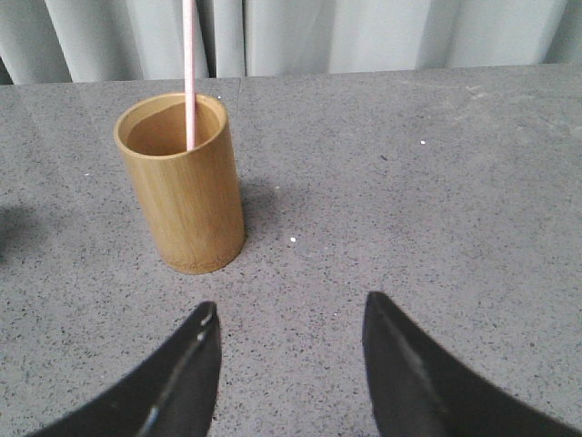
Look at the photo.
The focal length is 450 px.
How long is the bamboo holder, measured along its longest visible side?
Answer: 14.7 cm.
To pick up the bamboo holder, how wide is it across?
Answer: 7.5 cm.
